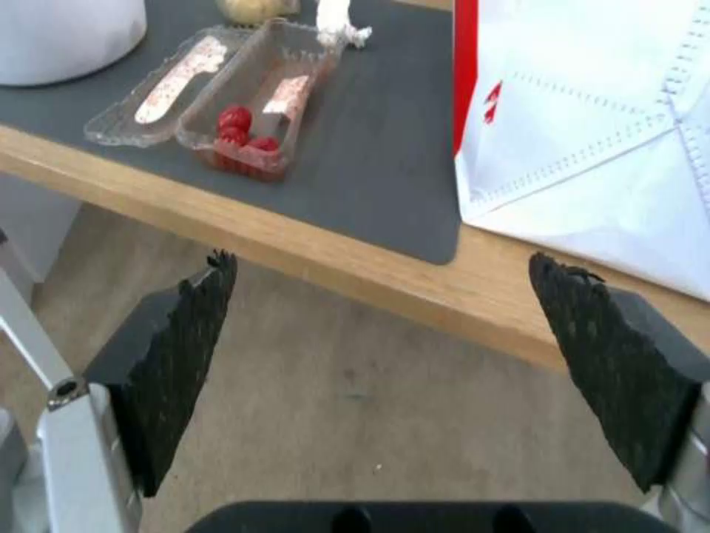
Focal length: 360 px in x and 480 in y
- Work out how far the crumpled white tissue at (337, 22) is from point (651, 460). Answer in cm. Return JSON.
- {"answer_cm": 45}
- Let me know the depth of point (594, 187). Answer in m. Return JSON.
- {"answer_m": 0.25}
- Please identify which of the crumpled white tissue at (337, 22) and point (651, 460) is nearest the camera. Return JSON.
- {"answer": "point (651, 460)"}
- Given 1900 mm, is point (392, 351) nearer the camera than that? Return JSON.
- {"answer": true}
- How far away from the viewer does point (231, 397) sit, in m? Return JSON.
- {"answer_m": 1.02}
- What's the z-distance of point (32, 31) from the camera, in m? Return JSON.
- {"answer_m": 0.35}
